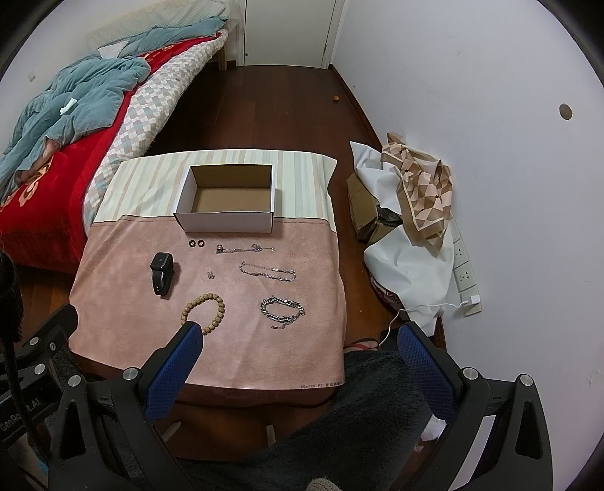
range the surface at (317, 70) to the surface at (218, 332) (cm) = 250.0
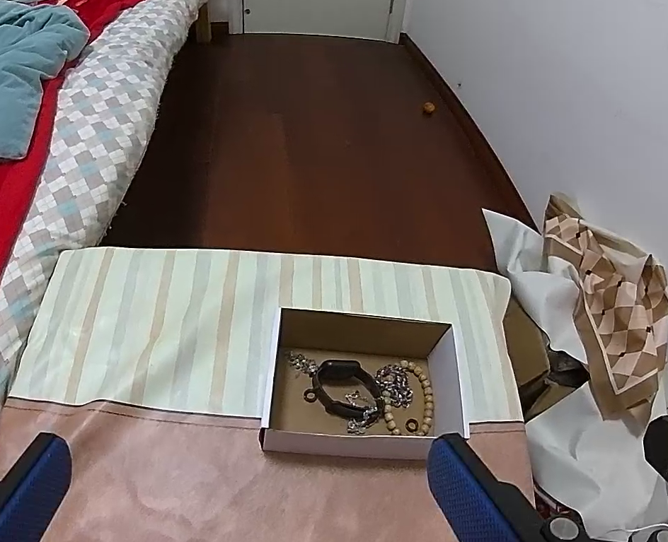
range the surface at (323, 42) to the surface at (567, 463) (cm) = 217.6
